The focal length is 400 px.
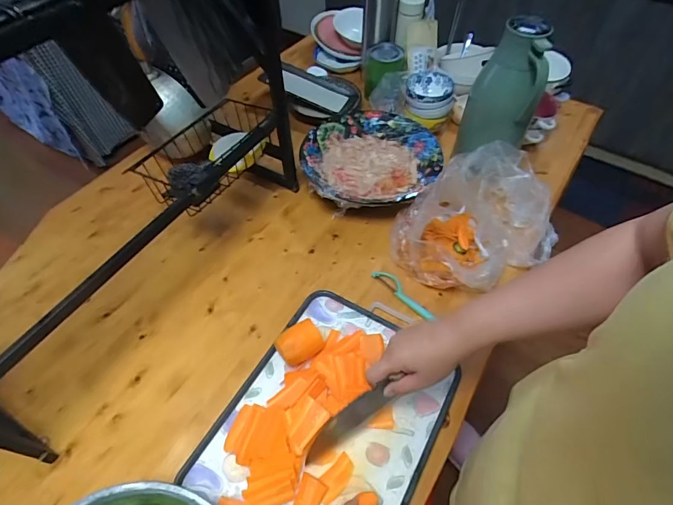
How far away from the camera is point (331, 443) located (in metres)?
0.552

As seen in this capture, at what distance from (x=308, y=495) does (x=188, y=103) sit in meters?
0.730

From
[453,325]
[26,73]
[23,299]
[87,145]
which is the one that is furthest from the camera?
[87,145]

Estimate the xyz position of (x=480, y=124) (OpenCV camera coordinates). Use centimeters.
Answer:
(31.2, -27.7, 87.5)

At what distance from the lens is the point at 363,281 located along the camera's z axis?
2.515 feet

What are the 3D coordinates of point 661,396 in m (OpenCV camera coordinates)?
(0.173, 0.077, 0.215)

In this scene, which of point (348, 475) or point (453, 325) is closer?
point (453, 325)

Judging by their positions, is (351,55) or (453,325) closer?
(453,325)

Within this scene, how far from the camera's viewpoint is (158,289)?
0.753 metres

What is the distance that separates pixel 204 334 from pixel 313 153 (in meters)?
0.437

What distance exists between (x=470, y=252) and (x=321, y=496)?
19.49 inches

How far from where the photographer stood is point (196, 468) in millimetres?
564

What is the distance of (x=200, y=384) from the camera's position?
0.663 meters

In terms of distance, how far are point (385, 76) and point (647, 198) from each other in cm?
138.1

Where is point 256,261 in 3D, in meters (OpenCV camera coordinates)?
(-0.158, 0.018, 0.796)

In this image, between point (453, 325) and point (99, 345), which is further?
point (99, 345)

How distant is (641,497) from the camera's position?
20.7 cm

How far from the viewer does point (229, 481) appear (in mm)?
554

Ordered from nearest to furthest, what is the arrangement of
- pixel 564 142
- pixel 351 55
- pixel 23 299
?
pixel 23 299 < pixel 564 142 < pixel 351 55

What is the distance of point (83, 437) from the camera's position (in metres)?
0.603

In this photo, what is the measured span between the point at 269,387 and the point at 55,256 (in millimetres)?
556

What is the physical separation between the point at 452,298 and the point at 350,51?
2.687ft

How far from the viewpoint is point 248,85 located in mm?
1115
